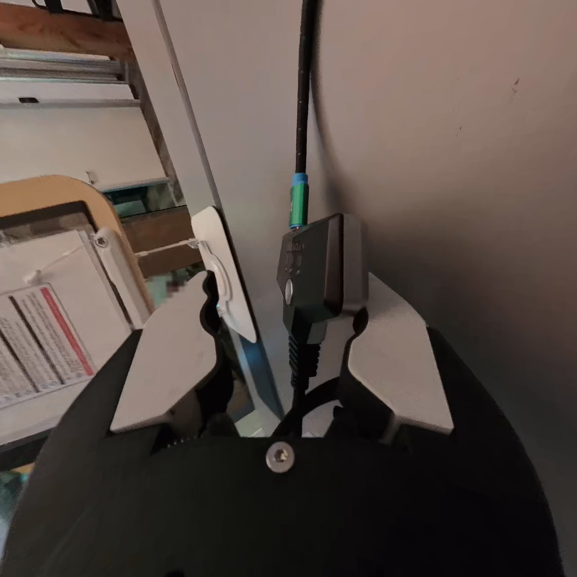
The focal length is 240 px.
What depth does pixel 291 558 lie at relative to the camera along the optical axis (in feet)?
0.12

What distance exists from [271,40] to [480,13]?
0.413 feet

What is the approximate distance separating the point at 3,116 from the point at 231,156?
13.764 ft

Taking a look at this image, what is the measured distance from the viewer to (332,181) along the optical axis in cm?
15.7

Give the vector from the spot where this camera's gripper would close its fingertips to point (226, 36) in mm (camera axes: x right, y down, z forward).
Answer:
(-48, -191, 46)

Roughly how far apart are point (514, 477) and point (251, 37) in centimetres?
25.5

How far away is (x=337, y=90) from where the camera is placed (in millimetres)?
132

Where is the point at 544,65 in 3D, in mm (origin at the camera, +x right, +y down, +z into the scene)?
(78, -68, 74)

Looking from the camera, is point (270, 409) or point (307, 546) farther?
point (270, 409)

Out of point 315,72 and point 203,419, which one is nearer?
point 203,419

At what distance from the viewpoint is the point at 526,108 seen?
80mm

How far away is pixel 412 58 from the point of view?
10.0cm

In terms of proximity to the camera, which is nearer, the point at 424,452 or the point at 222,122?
the point at 424,452

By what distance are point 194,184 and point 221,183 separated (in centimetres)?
11.5

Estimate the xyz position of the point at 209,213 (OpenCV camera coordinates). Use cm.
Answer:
(-11.7, -11.2, 35.9)

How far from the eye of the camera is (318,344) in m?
0.13

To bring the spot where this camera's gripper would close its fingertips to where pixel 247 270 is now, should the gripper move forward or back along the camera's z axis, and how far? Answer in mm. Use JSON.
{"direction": "forward", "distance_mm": 182}

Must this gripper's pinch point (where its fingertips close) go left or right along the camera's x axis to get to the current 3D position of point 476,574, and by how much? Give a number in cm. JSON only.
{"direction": "right", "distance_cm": 2.9}

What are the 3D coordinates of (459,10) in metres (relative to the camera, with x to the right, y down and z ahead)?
(0.060, -0.097, 0.084)

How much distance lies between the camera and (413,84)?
10.3 centimetres

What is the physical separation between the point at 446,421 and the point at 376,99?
0.14m

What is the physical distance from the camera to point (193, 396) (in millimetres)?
65

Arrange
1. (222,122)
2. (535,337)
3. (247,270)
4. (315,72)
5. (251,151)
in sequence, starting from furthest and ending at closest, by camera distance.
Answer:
(247,270) → (222,122) → (251,151) → (315,72) → (535,337)

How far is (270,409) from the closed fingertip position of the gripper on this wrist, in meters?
0.42

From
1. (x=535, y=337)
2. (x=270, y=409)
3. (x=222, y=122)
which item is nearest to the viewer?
(x=535, y=337)

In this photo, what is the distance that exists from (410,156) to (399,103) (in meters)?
0.02

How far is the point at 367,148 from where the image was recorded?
0.425 ft
